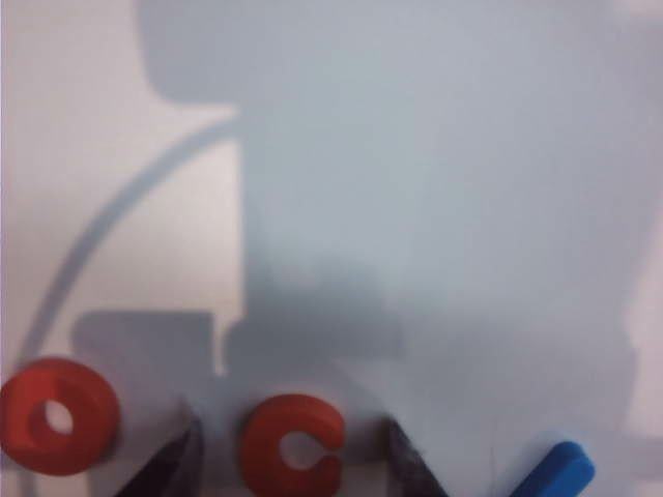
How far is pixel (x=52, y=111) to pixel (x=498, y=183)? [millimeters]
I'd say 83 millimeters.
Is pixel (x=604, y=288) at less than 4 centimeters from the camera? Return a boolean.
false
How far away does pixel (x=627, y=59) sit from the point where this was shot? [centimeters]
Roughly 8 centimeters from the viewpoint.
